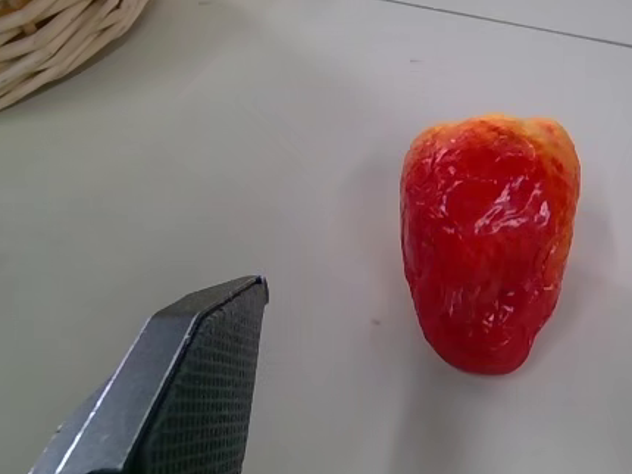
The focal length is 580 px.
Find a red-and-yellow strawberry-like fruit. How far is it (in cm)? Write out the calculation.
Pixel: (490, 183)
Endpoints: (490, 115), (490, 373)
Apparent span = 373 − 115 = 258 px
Real span ≈ 7.2 cm
Depth = focal length × real span ÷ apparent span = 580 × 7.2 ÷ 258 = 16.2 cm
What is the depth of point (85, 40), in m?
0.236
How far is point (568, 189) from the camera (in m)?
0.170
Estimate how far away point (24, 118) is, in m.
0.229
